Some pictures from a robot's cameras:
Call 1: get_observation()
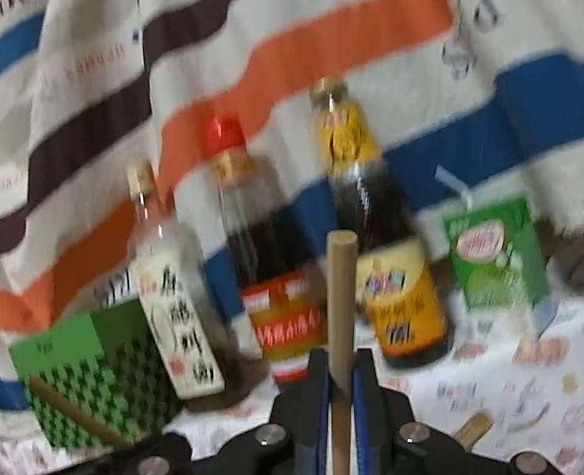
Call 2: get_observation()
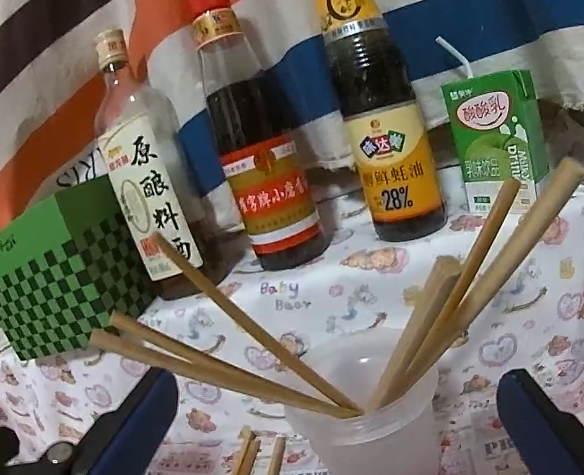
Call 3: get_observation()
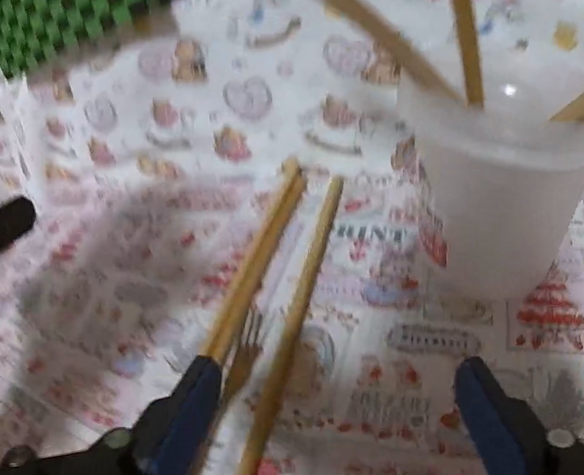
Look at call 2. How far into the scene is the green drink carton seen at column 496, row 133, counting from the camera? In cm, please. 24.1 cm
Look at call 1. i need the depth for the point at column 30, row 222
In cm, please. 38.1 cm
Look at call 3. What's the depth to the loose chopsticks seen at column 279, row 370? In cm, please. 16.9 cm
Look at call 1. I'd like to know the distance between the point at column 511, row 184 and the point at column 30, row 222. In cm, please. 51.9 cm
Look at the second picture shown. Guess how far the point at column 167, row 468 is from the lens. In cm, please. 31.4 cm
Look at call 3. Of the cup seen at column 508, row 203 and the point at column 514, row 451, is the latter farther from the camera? no
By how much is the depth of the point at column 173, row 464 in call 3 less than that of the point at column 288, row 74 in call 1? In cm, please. 24.7 cm
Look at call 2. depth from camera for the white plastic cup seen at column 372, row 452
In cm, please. 18.2 cm
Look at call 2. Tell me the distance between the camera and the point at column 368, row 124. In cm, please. 25.5 cm
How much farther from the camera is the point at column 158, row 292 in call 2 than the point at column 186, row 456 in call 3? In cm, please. 25.9 cm
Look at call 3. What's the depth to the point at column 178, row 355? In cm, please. 18.7 cm
